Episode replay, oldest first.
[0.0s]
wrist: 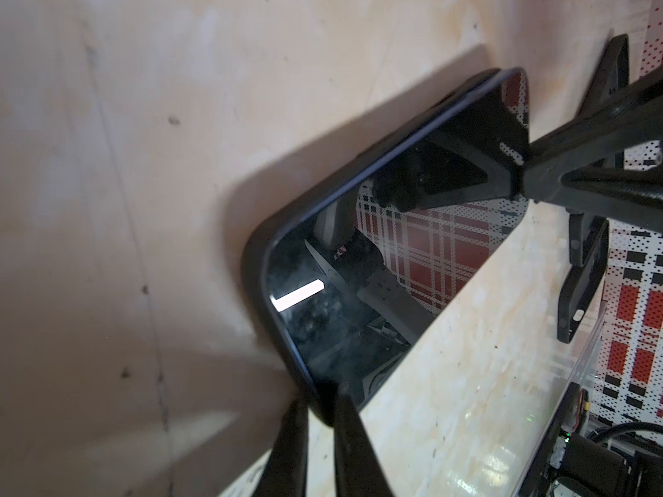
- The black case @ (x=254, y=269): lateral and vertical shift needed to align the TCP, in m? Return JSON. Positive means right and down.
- {"right_m": -0.016, "down_m": -0.050}
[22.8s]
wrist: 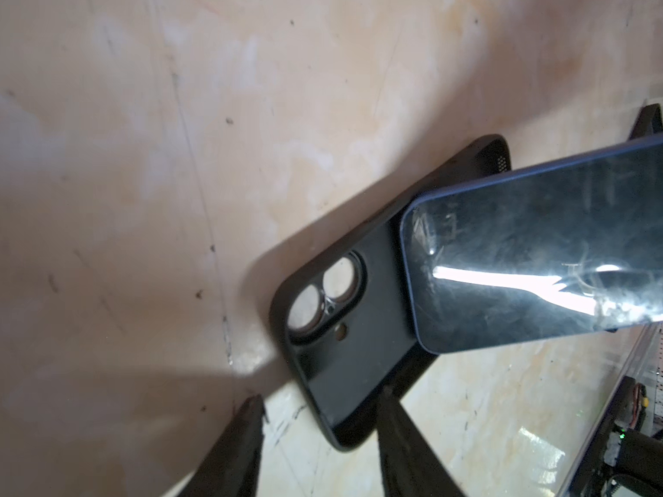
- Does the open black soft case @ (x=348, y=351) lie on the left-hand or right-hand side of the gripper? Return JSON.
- {"answer": "right"}
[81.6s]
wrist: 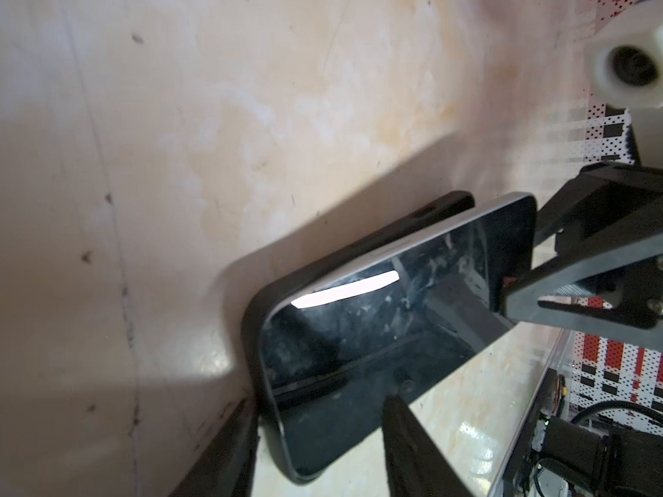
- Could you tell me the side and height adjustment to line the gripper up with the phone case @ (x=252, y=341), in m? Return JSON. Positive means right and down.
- {"right_m": -0.019, "down_m": -0.026}
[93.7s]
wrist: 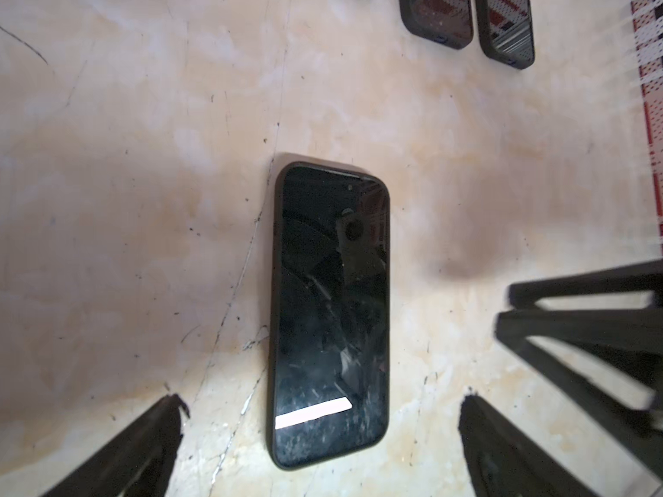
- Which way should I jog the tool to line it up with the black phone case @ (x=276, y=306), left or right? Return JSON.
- {"answer": "left"}
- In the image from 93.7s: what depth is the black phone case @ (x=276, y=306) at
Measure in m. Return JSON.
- {"answer_m": 0.153}
